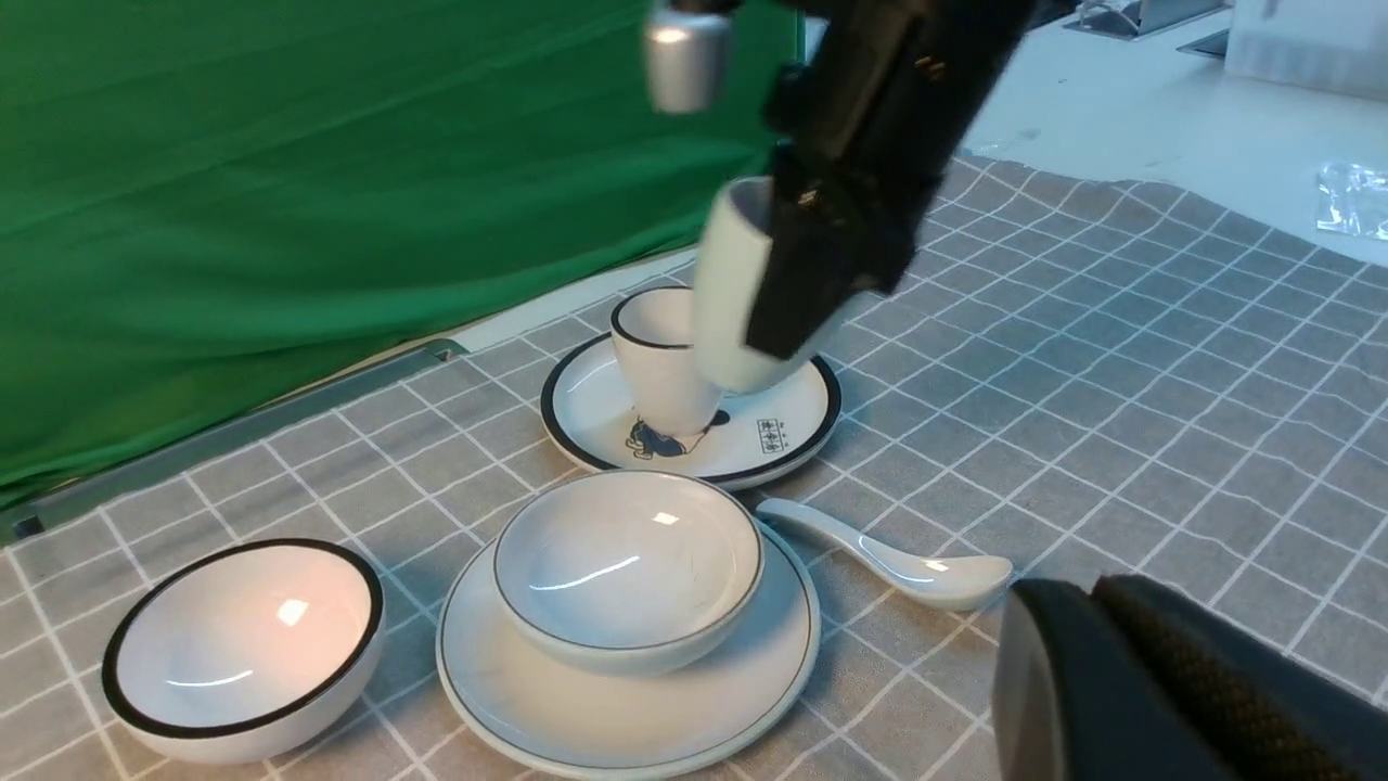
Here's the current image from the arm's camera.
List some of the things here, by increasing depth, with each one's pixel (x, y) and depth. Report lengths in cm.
1. white plate: [543, 714]; 43.5 cm
2. white bowl: [249, 652]; 44.4 cm
3. white ceramic spoon: [965, 583]; 49.1 cm
4. white bowl: [622, 573]; 49.2 cm
5. green cloth: [211, 212]; 59.2 cm
6. white plate: [588, 412]; 62.8 cm

